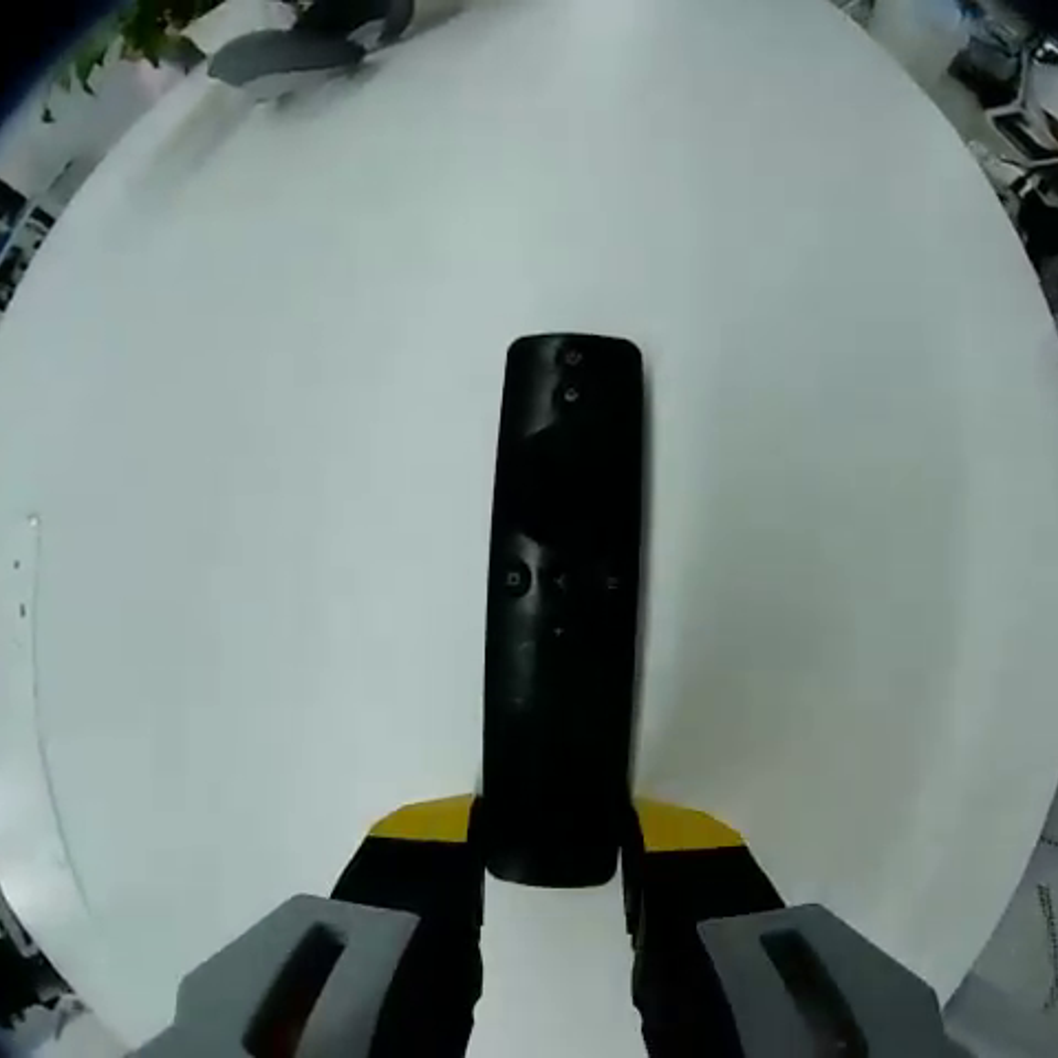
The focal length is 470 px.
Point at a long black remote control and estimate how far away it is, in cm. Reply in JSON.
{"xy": [569, 483], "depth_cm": 11.1}
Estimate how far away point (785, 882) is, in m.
0.120
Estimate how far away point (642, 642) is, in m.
0.127
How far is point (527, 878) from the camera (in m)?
0.100
